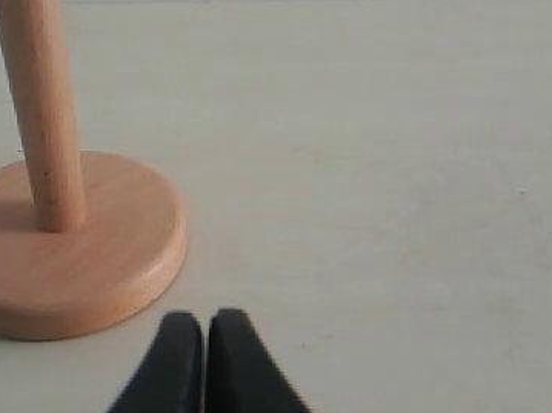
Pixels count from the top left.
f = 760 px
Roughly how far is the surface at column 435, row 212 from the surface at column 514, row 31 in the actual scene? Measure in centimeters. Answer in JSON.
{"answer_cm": 26.1}
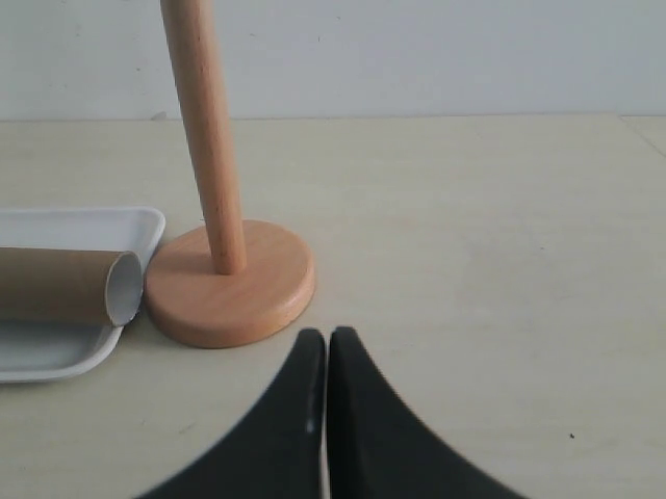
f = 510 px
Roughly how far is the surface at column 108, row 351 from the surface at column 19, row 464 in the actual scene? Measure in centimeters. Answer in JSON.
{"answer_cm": 7.8}
